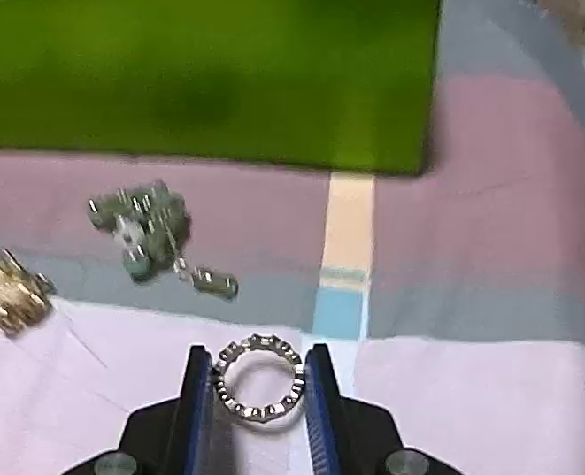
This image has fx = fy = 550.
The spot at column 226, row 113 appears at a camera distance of 0.175 metres.
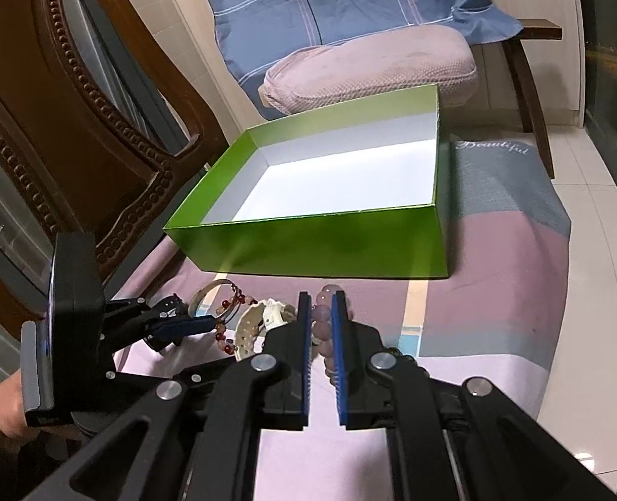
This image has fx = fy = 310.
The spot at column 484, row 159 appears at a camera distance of 0.276 metres.
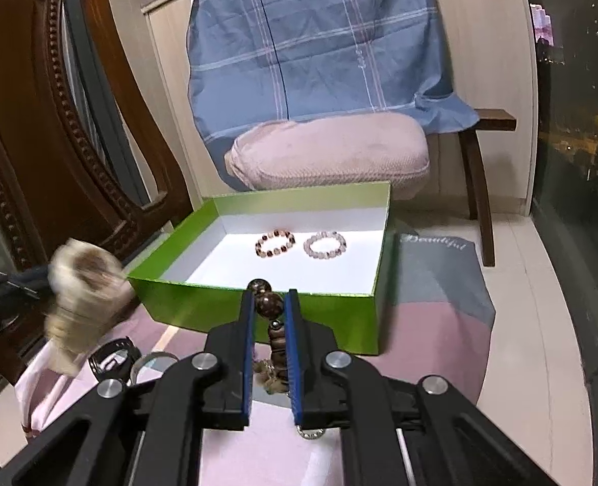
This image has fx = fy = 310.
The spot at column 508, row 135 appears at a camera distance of 0.905 metres.
